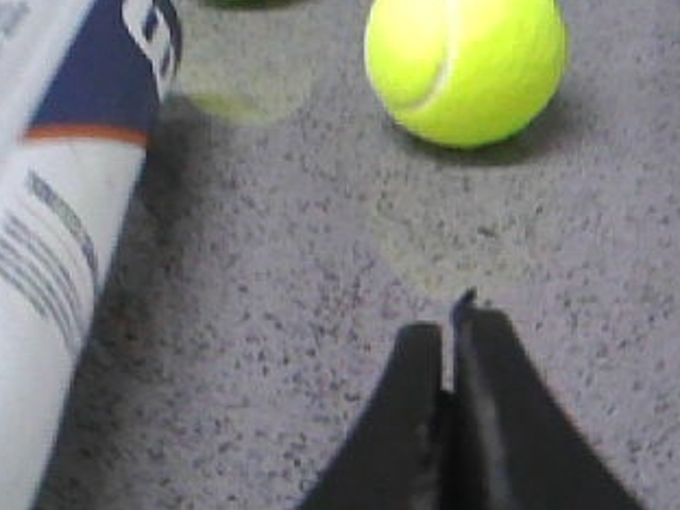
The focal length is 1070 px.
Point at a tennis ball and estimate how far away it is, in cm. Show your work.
Position in the image: (465, 29)
Opposite edges: (365, 45), (565, 45)
Size in pixels = 565 - 365 = 200 px
Actual size: about 6.6 cm
Depth = focal length * actual size / size in pixels = 1070 * 6.6 / 200 = 35.3 cm
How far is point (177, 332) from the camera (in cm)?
28.0
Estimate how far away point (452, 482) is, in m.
0.088
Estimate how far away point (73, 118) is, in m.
0.250
